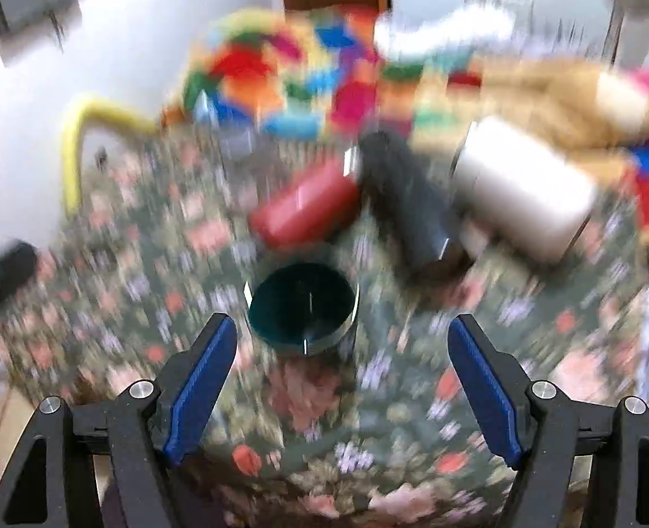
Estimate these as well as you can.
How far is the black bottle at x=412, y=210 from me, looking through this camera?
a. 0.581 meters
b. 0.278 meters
b.
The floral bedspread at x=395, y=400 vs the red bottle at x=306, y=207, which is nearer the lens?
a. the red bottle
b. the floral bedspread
b.
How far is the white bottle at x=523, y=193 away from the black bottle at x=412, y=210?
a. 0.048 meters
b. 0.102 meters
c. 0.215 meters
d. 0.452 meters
b.
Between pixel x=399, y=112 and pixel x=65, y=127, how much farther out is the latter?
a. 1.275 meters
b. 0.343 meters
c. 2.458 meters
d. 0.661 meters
b.
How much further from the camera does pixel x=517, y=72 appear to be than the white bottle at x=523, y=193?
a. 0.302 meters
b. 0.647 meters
a.
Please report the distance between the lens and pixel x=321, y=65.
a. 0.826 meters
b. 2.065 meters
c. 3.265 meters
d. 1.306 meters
a.
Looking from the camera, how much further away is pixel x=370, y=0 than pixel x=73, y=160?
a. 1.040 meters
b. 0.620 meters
a.
